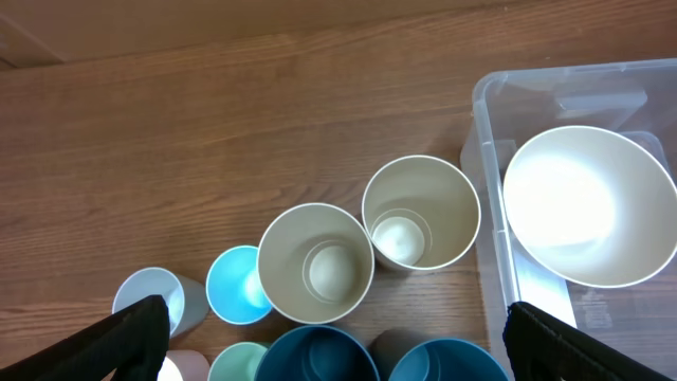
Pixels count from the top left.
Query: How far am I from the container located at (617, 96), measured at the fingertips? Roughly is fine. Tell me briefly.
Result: Estimated at 40 cm.
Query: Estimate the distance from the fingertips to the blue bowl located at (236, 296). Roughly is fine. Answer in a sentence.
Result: The fingertips are 31 cm from the blue bowl located at (236, 296).
